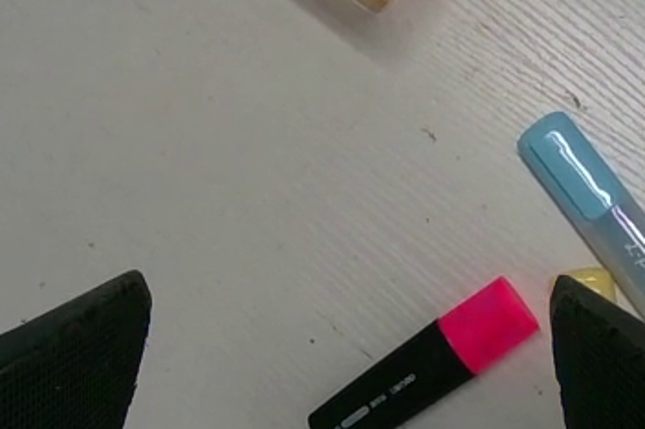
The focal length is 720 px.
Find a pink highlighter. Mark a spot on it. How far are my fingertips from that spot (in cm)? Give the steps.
Where the fingertips would meet: pixel (347, 290), depth: about 14.9 cm
Pink highlighter: pixel (460, 345), depth: about 28.2 cm
Ahead = object depth - fingertip depth = 28.2 - 14.9 = 13.3 cm
Right of the fingertips: about 3.9 cm
Down from the fingertips: about 3.6 cm
Straight-line distance = sqrt(ahead^2 + right^2 + down^2) = sqrt(13.3^2 + 3.9^2 + 3.6^2) = 14.3 cm
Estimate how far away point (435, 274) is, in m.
0.304
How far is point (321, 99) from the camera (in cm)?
32.5
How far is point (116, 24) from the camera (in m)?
0.359
